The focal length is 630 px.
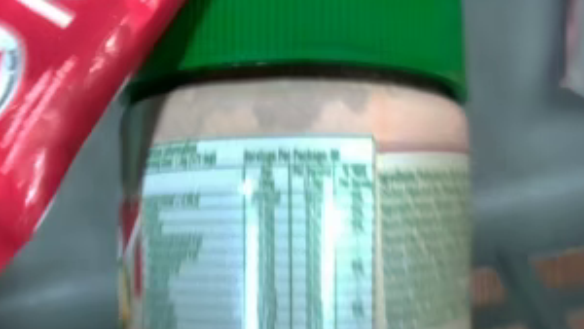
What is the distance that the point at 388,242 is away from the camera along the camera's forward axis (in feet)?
0.298

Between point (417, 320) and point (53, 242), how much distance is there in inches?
4.59

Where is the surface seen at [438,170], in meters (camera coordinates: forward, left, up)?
(0.098, -0.023, -0.001)

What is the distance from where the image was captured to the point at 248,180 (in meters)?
0.087

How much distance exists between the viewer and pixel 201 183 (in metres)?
0.089

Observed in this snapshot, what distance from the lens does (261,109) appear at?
0.089m

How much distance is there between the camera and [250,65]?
90 millimetres

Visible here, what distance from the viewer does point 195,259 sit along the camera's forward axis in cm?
8.9

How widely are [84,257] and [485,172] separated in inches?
4.52

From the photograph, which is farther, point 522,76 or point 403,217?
point 522,76

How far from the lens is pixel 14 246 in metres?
0.079

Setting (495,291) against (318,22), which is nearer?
(318,22)

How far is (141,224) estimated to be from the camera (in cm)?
9.4

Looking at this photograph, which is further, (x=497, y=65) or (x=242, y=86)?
(x=497, y=65)

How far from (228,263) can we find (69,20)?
0.038m

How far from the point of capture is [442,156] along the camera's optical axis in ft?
0.322

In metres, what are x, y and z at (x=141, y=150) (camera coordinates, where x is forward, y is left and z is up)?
(0.095, 0.022, 0.002)

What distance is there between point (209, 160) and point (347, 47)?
0.081 feet

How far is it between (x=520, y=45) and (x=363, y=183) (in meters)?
0.096

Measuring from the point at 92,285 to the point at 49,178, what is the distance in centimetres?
10.5

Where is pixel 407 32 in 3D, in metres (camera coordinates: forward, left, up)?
(0.095, -0.017, 0.019)
